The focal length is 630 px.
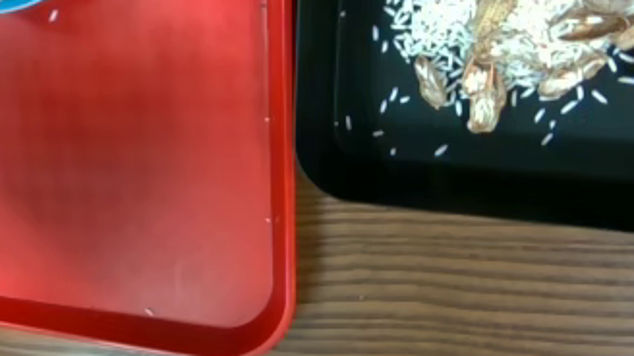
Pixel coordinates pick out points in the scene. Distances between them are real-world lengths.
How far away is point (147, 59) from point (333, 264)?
0.466ft

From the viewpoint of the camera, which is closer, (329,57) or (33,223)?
(329,57)

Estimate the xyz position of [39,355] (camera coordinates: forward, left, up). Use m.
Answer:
(0.389, 0.181, -0.116)

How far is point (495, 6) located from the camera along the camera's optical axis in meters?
0.271

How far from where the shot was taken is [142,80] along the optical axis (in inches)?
12.47

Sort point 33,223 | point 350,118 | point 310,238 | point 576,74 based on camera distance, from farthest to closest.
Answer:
point 33,223 → point 310,238 → point 350,118 → point 576,74

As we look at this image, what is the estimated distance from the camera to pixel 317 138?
0.955 feet

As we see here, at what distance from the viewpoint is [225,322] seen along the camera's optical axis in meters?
0.352

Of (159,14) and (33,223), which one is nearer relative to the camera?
(159,14)

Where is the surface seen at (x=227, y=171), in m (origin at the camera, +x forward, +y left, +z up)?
(0.323, 0.047, 0.004)

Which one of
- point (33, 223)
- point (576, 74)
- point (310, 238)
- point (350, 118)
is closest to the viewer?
point (576, 74)

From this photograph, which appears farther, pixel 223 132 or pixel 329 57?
pixel 223 132

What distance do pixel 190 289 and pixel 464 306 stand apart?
14.5cm

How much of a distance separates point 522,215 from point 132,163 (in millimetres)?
194

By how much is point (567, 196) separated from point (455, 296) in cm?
7.3

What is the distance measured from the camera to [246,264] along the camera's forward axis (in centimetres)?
33.8

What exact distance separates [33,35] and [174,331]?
0.185 m

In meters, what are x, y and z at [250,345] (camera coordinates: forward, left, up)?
(0.338, 0.037, -0.090)

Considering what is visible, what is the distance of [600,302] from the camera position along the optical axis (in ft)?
1.015

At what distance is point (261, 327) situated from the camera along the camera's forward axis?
33.9 centimetres

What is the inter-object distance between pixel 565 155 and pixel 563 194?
0.055 ft

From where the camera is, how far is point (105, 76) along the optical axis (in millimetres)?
320

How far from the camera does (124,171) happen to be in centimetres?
33.5
